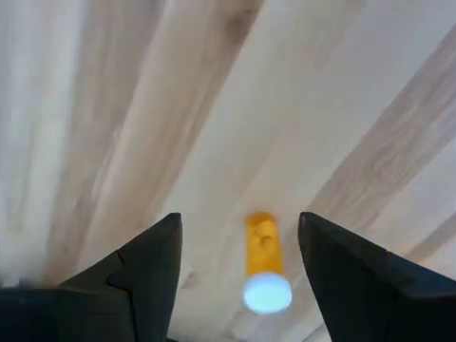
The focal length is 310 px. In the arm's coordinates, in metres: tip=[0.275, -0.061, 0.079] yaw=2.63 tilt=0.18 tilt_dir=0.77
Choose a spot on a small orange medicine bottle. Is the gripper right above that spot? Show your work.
Small orange medicine bottle: pixel (267, 290)
Where the gripper would land: (236, 133)
Gap right in the picture ~ 0.018 m
Gap up in the picture ~ -0.067 m
Picture right, in the arm's axes = (cos(yaw), sin(yaw)) = (cos(2.63), sin(2.63)) = (-0.872, 0.490)
Picture up, in the arm's axes = (-sin(yaw), cos(yaw)) = (-0.490, -0.872)
Move = gap right * picture right + gap up * picture up = 0.018 * (-0.872, 0.490) + (-0.067) * (-0.490, -0.872) = (0.017, 0.067) m
Target = tip + move = (0.275, -0.061) + (0.017, 0.067) = (0.292, 0.006) m
Length of the move = sqrt(0.017**2 + 0.067**2) = 0.069 m
Lined up (within 0.02 m)? 0.069 >= 0.02, so no
